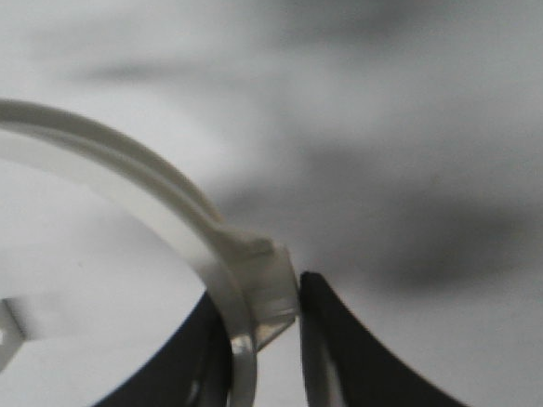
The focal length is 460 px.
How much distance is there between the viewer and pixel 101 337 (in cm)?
18.9

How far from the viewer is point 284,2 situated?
0.15m

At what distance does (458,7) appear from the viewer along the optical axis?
5.86 inches

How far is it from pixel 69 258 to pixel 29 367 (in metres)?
0.06

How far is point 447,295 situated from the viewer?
0.18 meters

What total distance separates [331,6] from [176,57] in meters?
0.05

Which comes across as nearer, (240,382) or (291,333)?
(240,382)

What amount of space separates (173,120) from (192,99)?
10 millimetres

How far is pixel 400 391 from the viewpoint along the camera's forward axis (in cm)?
6.8

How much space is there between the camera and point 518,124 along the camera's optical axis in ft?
0.53

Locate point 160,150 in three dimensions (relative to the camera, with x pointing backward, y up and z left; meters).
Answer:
(-0.163, 0.019, 0.040)

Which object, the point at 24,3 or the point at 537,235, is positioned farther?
the point at 537,235

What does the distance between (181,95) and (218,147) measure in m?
0.02

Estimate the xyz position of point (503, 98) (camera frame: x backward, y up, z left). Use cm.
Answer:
(-15.9, 3.6, -7.9)

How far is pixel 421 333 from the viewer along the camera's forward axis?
7.49 inches

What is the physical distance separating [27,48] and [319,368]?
138mm

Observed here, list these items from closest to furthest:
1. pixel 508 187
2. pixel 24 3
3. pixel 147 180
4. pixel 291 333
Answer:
1. pixel 147 180
2. pixel 24 3
3. pixel 508 187
4. pixel 291 333

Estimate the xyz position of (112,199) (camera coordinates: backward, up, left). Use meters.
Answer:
(-0.084, 0.001, 0.029)

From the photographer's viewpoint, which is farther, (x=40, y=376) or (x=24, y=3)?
(x=40, y=376)

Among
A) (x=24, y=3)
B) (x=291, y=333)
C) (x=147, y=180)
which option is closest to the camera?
(x=147, y=180)

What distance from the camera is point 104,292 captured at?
0.598 ft

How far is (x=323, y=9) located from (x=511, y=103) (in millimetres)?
73

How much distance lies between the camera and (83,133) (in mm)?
85
